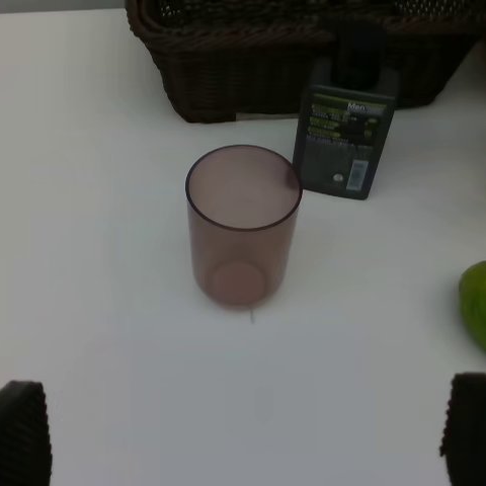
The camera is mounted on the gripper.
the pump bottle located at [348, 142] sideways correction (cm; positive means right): 8.3
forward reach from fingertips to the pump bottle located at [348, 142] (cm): 32.9
